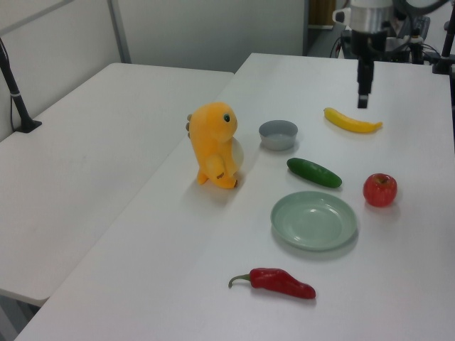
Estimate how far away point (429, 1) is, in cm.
76.1
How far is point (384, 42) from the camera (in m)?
0.927
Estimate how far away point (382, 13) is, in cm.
87.9
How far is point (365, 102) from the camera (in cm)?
97.3
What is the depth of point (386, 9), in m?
0.877
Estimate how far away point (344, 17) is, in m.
0.942
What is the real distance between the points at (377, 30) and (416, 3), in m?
0.132
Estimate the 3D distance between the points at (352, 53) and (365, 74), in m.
0.063
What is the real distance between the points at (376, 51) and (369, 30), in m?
0.052
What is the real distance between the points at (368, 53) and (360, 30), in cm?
5.5
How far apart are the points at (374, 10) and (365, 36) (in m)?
0.060
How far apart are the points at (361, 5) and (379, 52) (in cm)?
11.1
